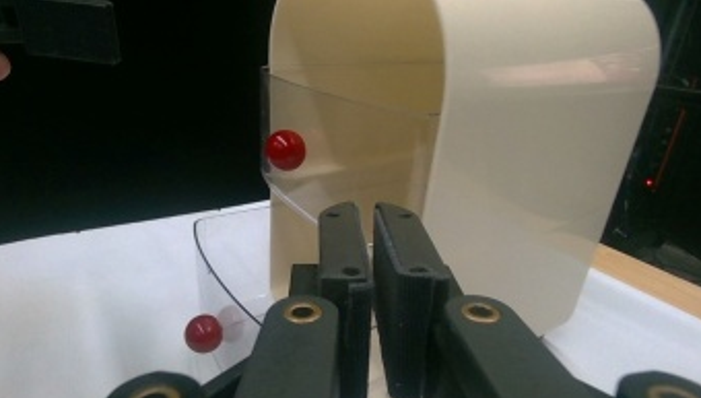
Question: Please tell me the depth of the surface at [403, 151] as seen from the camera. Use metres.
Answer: 0.163 m

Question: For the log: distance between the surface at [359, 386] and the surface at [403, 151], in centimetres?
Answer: 10.1 cm

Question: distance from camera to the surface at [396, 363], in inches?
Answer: 3.0 in

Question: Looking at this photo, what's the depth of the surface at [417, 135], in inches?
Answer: 6.2 in

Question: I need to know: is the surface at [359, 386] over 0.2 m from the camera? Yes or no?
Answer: no

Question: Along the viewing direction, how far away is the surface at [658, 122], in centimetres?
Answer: 187.6 cm

